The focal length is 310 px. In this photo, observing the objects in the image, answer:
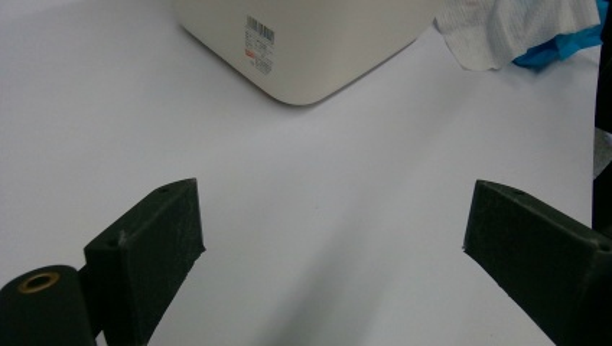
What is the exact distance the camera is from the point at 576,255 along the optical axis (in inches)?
2.52

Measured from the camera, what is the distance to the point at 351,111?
264 millimetres

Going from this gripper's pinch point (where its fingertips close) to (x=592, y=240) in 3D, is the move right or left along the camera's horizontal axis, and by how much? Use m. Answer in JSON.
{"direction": "right", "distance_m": 0.047}

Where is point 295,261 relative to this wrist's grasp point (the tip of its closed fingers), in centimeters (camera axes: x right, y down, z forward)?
(-1.6, 4.4, 6.6)

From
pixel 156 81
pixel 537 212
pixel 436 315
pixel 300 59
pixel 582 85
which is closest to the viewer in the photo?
pixel 537 212

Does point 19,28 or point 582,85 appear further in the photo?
point 582,85

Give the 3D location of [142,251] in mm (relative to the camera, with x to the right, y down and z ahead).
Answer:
(-35, 17, 66)

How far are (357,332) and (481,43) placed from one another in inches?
13.75

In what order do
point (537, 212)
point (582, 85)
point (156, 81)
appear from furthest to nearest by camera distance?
point (582, 85)
point (156, 81)
point (537, 212)

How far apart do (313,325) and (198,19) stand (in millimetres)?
238

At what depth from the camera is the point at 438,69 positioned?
0.33 m

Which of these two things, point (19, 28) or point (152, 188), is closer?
point (152, 188)

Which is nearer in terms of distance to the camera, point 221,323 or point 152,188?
point 221,323

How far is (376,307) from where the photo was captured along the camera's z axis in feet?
0.57

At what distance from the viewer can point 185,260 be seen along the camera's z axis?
85 millimetres

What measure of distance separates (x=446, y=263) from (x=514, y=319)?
4.7 cm

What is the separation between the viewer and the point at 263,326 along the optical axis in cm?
15.6

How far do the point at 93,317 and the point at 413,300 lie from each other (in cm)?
16.3

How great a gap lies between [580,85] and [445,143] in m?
0.25

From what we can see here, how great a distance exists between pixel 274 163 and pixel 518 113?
0.860 ft

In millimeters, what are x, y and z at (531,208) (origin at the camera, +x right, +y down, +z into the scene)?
(55, 9, 75)

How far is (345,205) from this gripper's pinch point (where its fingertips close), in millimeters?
98

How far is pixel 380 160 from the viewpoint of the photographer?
0.24m

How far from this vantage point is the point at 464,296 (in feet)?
0.61

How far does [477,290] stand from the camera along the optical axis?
19.0 cm

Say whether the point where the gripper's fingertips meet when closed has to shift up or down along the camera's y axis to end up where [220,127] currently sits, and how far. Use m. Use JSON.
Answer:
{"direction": "up", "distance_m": 0.039}

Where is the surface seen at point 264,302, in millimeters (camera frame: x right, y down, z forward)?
(-21, 68, 163)
